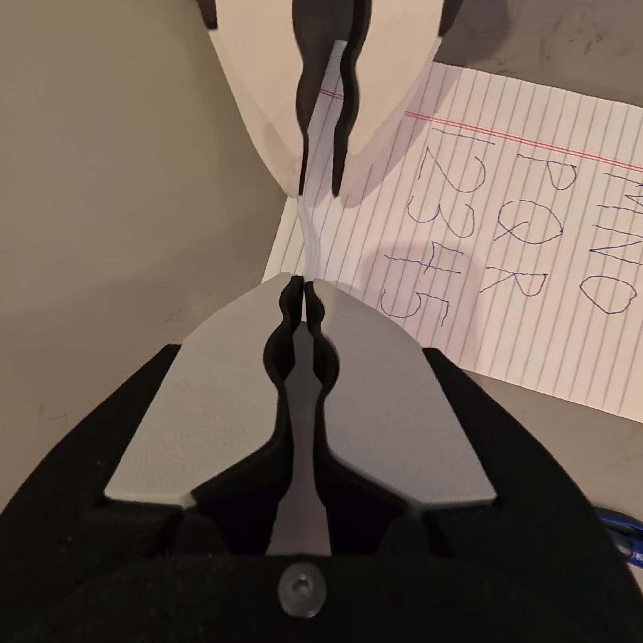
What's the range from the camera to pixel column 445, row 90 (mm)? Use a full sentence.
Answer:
The z-distance from the camera to pixel column 445, row 90 is 179mm.
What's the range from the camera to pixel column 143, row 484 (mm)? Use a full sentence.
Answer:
The z-distance from the camera to pixel column 143, row 484 is 63mm.
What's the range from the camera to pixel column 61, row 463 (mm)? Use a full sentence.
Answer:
The z-distance from the camera to pixel column 61, row 463 is 65mm.
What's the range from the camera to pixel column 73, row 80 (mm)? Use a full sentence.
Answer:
The z-distance from the camera to pixel column 73, row 80 is 186mm.
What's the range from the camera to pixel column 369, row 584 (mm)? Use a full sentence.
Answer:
The z-distance from the camera to pixel column 369, row 584 is 50mm.
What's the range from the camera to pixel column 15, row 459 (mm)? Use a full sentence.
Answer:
The z-distance from the camera to pixel column 15, row 459 is 175mm.
